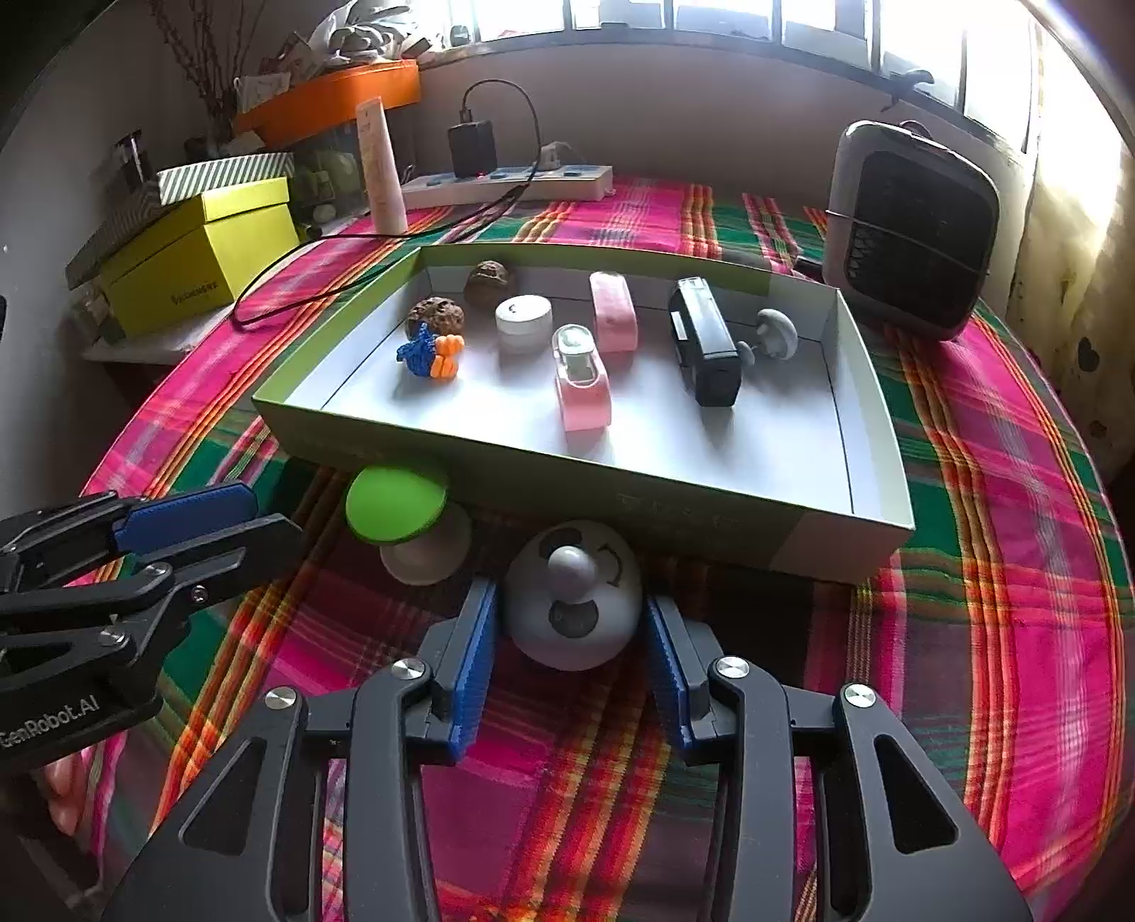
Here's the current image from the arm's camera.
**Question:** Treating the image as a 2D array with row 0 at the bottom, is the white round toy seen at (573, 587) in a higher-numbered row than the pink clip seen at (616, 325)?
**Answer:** no

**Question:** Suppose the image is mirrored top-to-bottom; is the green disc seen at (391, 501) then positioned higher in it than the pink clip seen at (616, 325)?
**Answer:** yes

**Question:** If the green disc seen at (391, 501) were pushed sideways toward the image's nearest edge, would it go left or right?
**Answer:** left

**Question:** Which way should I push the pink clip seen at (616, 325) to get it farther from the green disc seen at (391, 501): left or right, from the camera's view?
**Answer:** right

